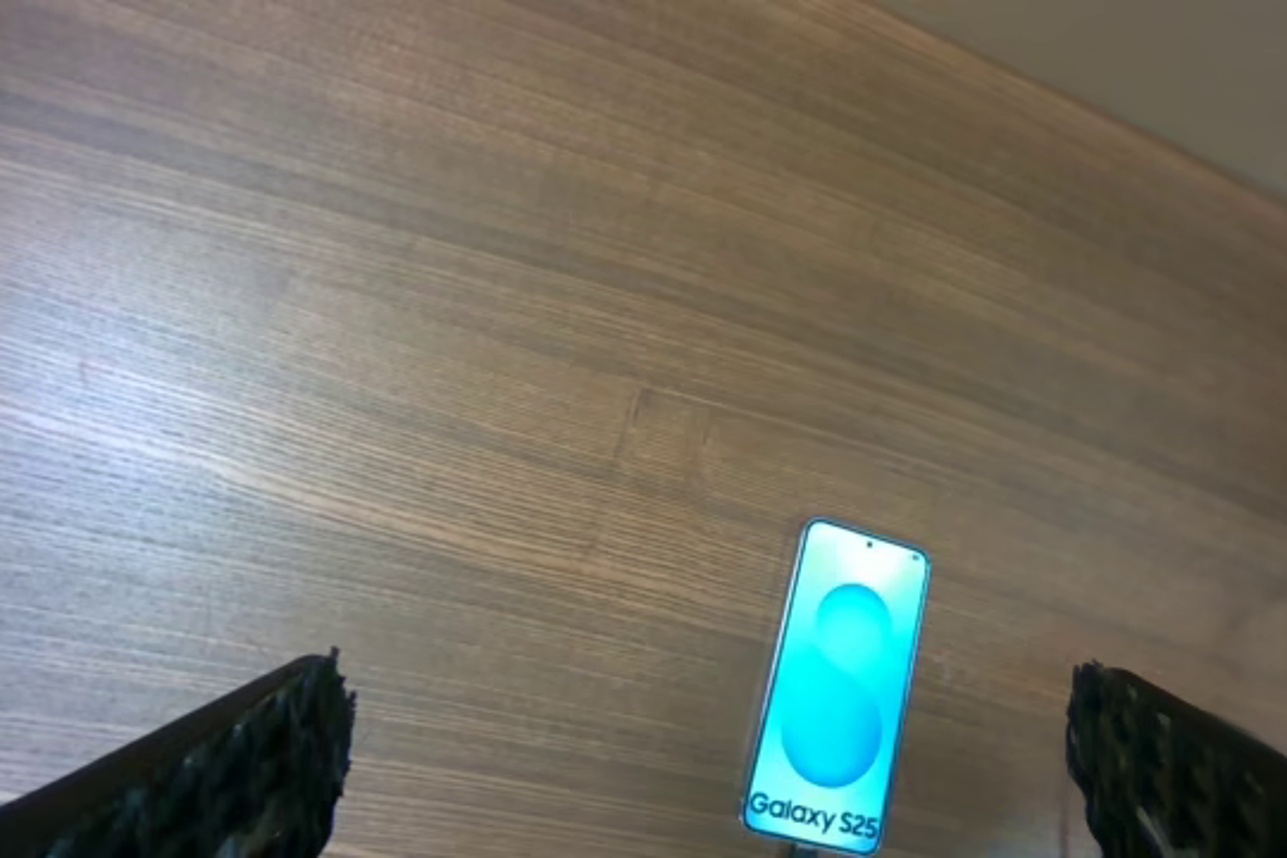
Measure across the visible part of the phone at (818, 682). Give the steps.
Physical size ≈ 7.0 cm
Edges: (770, 672), (906, 700)
Apparent size = sqrt((906 - 770)^2 + (700 - 672)^2) = 139 px
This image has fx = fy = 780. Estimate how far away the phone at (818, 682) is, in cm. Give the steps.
Distance = focal length * physical size / apparent size = 780 * 7.0 / 139 = 39.3 cm
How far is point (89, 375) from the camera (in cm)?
31.6
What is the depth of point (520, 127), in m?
0.396
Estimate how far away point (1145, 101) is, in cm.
50.9
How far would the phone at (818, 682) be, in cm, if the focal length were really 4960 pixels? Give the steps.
Distance = focal length * physical size / apparent size = 4960 * 7.0 / 139 = 249.8 cm
